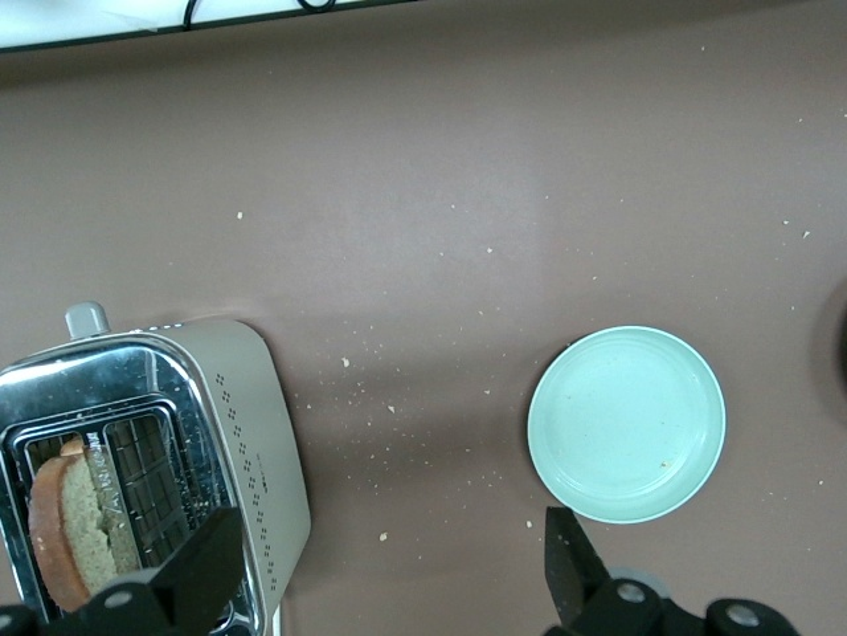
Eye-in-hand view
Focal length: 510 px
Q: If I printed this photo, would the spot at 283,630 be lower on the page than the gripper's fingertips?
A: Yes.
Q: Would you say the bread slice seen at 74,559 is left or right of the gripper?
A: Left.
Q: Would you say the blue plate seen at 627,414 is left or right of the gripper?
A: Right.
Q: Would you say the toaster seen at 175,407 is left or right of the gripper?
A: Left.
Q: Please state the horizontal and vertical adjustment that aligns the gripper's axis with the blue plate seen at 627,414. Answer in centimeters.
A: 21.4 centimeters to the right and 6.1 centimeters down.
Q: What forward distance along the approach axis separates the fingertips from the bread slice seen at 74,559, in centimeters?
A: About 13.0 centimeters.
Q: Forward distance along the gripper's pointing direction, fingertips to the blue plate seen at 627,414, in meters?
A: About 0.354 meters.
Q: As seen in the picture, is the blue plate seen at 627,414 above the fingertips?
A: Yes.
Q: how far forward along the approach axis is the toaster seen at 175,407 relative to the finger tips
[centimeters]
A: About 16.7 centimeters.
